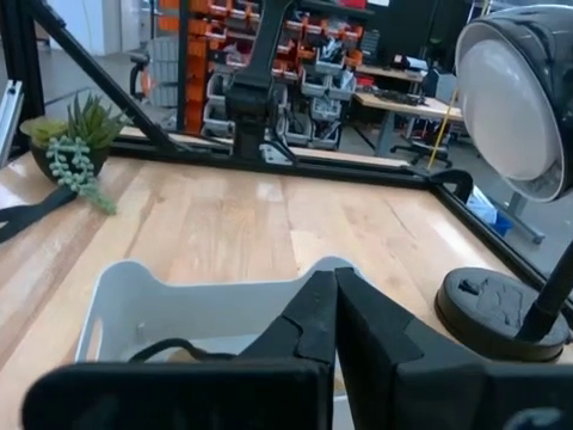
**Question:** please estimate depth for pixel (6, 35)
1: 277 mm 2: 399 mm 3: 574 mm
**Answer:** 3

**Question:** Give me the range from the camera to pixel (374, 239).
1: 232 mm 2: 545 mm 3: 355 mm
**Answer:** 2

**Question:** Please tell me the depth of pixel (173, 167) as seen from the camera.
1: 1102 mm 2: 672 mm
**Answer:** 2

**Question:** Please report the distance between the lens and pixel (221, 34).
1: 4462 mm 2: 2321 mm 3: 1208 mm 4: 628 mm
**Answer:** 2

